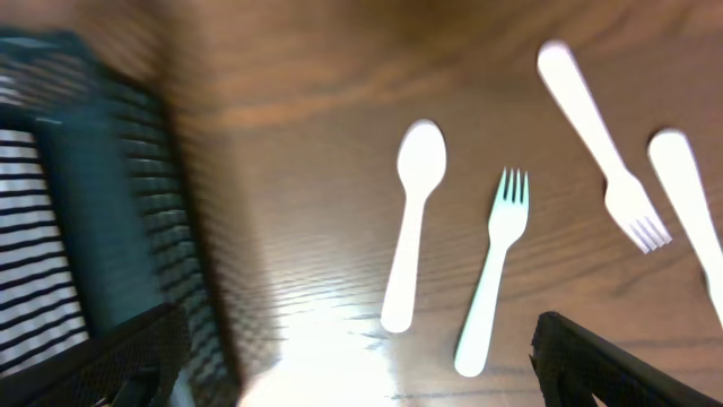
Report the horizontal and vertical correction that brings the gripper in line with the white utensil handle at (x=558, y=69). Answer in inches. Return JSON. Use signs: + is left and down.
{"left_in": -5.6, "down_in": -1.9}
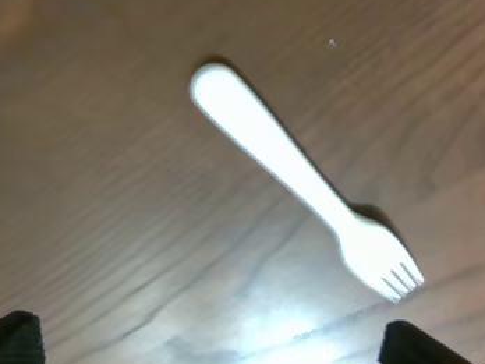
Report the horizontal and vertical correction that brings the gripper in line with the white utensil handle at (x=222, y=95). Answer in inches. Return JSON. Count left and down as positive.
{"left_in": -0.2, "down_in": -0.8}
